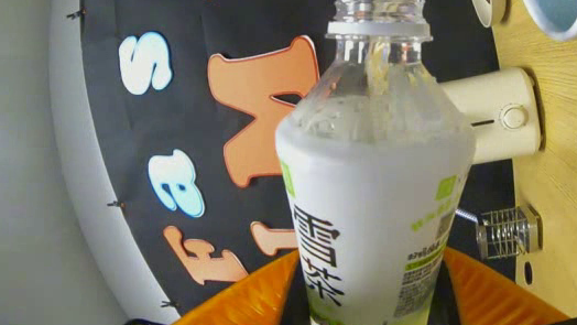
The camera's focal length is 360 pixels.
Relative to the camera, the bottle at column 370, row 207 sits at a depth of 85 mm.
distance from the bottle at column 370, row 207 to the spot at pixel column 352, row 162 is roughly 15 mm
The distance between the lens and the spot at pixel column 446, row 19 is 573 mm.
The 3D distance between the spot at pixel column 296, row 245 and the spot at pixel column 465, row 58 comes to 631 mm.
